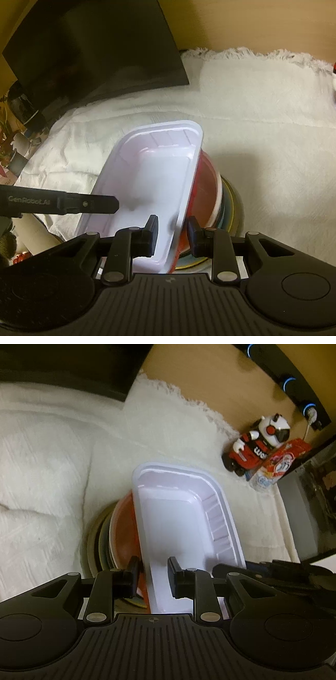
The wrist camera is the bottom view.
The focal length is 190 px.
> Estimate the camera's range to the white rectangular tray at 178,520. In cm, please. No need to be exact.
Around 20 cm.
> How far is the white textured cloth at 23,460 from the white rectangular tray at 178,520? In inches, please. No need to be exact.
Around 10 in.
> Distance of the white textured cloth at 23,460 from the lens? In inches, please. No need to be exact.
Around 9 in.
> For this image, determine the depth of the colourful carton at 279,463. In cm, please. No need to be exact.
Around 51 cm.
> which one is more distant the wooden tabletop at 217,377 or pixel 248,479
Pixel 248,479.
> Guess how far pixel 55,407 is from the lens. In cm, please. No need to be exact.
Around 28 cm.
